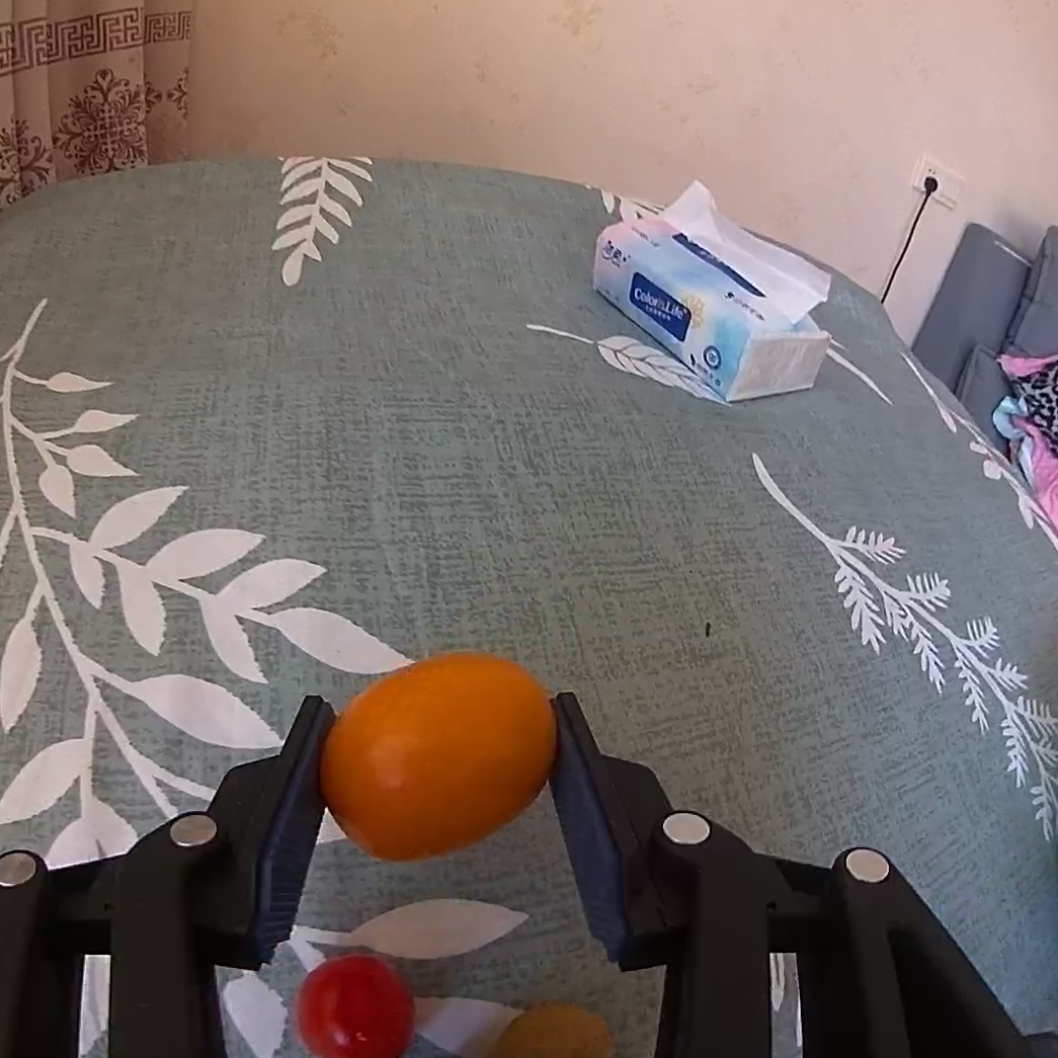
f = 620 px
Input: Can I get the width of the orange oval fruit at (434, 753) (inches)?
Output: I'd say 1.7 in.
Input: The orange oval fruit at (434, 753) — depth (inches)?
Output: Somewhere near 3.8 in.
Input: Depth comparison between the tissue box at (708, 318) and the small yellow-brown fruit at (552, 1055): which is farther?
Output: The tissue box, it's more distant.
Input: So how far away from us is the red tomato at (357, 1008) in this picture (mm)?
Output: The red tomato at (357, 1008) sits about 99 mm away.
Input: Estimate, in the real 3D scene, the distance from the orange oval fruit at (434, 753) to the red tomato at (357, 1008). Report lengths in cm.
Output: I'd say 6.1 cm.
